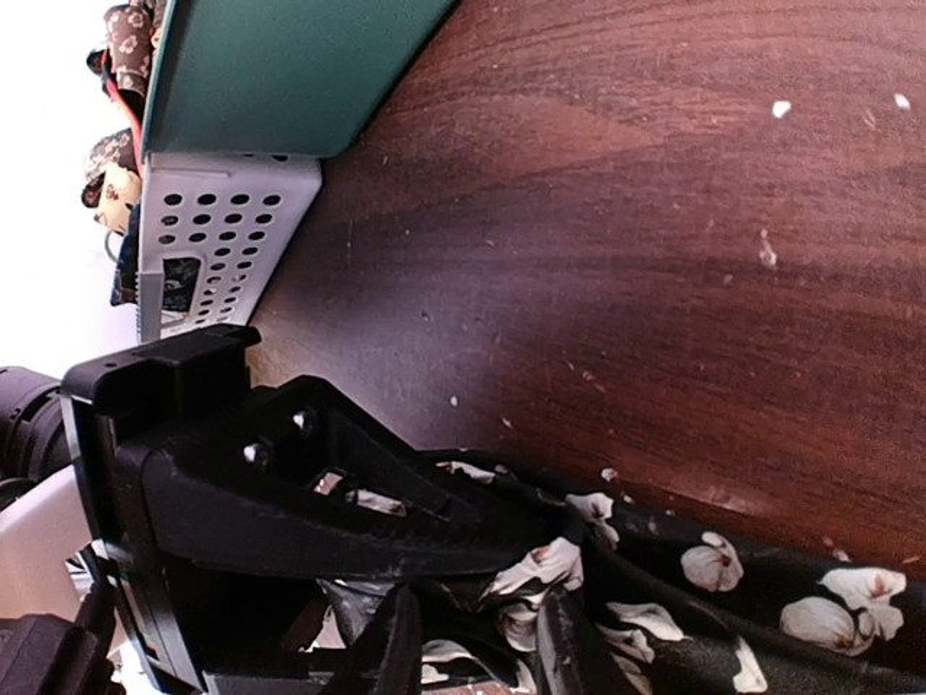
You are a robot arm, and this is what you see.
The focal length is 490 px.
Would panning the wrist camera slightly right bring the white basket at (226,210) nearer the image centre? no
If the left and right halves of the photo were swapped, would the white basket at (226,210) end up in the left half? no
